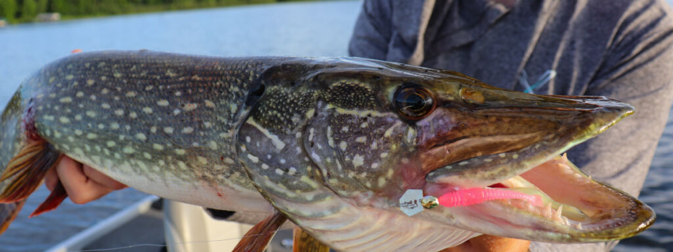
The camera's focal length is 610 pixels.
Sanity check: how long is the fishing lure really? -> Roughly 0.075 meters.
